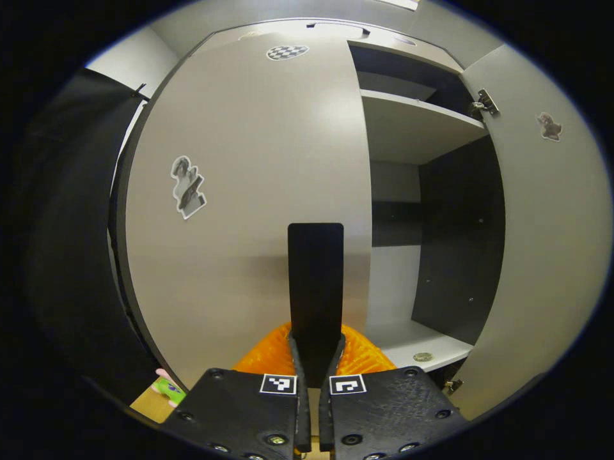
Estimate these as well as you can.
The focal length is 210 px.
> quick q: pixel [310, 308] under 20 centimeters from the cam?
yes
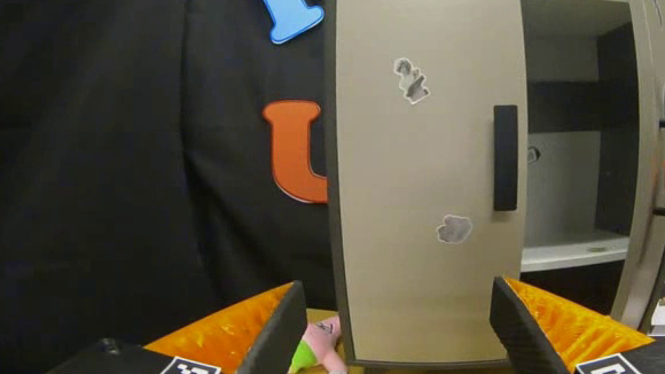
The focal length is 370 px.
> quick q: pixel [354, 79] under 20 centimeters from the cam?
no
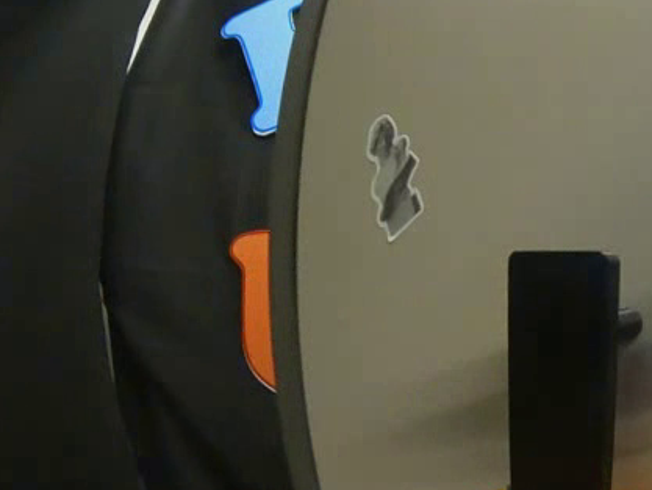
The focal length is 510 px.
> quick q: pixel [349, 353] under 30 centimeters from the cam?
yes
